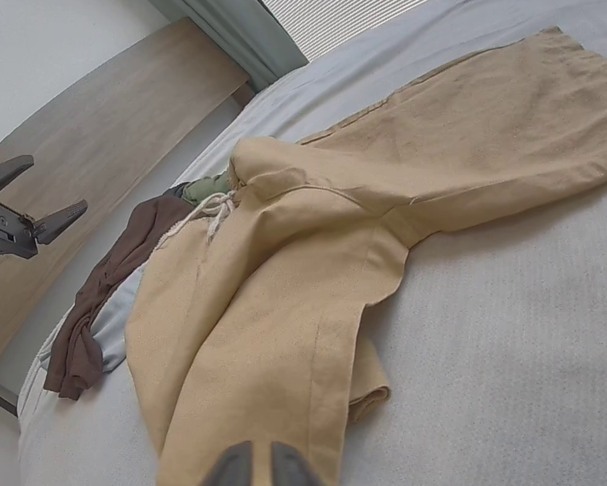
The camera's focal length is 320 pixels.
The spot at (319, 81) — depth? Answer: Around 73.4 centimetres.
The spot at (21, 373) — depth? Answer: Around 63.4 centimetres.
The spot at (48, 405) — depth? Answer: Around 39.1 centimetres.
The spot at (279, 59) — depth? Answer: Around 120.0 centimetres.
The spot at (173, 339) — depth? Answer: Around 20.5 centimetres.
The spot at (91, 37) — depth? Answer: Around 93.2 centimetres.
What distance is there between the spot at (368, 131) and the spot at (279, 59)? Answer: About 108.4 centimetres, straight-line.
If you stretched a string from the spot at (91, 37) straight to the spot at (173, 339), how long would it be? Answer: 131.2 centimetres or so.
